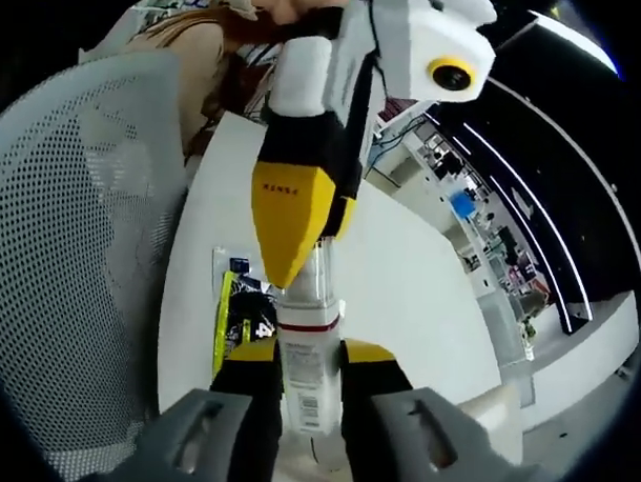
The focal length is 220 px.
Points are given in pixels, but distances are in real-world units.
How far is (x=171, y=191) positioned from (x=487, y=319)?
51.82 inches

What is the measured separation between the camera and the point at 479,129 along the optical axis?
3.740m

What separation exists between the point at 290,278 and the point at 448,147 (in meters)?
6.109

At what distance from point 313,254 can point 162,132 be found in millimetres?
190

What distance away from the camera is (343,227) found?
0.124 metres

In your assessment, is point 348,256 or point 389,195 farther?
point 389,195

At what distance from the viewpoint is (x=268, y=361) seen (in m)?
0.083

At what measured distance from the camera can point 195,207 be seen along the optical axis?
0.752 ft

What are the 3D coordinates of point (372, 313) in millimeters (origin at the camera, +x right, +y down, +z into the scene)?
(80, 110, 321)

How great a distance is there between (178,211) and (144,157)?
8.6cm

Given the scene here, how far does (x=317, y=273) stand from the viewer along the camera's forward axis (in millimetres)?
96

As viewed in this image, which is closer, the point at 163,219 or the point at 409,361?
the point at 163,219

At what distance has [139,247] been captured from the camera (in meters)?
0.160

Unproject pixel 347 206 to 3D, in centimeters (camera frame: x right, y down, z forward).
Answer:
(1.5, -1.8, 11.9)

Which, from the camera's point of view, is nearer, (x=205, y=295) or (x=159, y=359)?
(x=159, y=359)

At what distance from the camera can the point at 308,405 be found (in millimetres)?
97

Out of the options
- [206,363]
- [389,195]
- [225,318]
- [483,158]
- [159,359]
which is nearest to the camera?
[159,359]

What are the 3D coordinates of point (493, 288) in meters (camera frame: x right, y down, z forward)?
(1.714, 0.467, 1.662)

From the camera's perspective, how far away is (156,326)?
14.1 cm

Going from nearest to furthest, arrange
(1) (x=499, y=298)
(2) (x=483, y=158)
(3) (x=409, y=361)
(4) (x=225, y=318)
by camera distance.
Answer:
(4) (x=225, y=318) < (3) (x=409, y=361) < (1) (x=499, y=298) < (2) (x=483, y=158)

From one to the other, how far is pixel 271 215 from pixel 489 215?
20.049 ft

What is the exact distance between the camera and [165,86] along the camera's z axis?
0.393 feet

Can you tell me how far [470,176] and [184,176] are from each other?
20.380 ft
